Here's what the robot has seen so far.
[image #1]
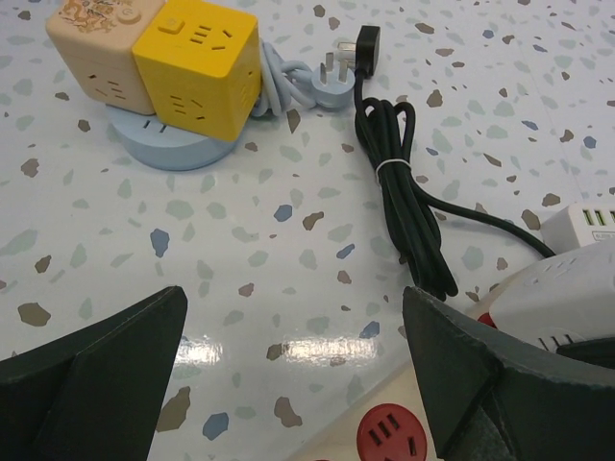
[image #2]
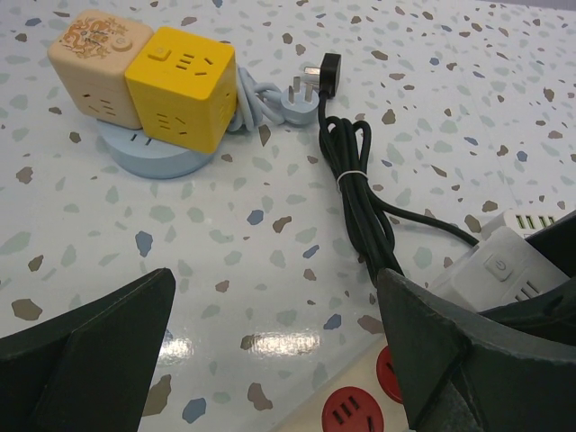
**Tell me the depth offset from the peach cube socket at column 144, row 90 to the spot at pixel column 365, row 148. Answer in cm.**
5.8

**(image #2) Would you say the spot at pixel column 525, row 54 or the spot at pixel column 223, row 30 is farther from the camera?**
spot at pixel column 525, row 54

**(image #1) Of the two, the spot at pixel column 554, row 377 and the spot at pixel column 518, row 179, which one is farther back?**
spot at pixel column 518, row 179

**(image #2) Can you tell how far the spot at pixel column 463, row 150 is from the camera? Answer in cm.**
36.2

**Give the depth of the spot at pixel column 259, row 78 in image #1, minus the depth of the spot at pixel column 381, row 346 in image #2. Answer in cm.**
4.5

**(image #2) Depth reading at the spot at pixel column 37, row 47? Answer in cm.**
35.0

